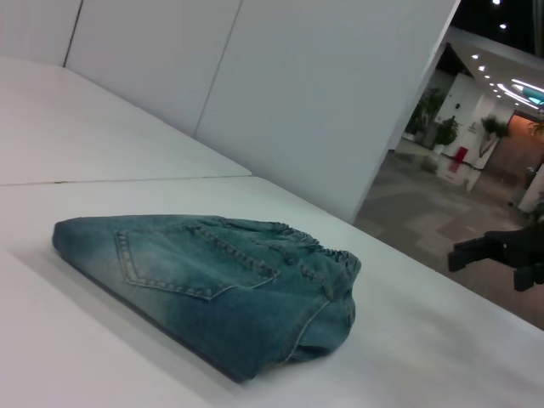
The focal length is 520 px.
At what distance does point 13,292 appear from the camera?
0.374 m

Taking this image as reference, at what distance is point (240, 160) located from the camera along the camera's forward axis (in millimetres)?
1080

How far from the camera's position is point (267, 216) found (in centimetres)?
78.5

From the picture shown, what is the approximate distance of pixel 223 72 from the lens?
1.079m

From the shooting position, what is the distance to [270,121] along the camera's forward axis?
1.039m

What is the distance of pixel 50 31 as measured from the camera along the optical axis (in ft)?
3.932

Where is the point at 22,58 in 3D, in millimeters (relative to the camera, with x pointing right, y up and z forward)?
(-544, 332, 1167)

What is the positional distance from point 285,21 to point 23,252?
733 millimetres

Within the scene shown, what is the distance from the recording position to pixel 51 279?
16.06 inches

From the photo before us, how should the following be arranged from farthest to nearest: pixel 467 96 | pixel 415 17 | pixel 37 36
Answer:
pixel 467 96, pixel 37 36, pixel 415 17

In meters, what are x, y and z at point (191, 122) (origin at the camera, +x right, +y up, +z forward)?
(-0.163, 0.183, 1.129)

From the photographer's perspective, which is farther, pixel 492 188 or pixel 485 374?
pixel 492 188

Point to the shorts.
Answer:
(212, 280)

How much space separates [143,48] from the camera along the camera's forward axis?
1.167 m

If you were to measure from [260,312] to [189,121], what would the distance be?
2.662ft

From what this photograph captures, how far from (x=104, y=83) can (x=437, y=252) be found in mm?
3192

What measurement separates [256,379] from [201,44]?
863mm

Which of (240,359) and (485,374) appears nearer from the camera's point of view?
(240,359)
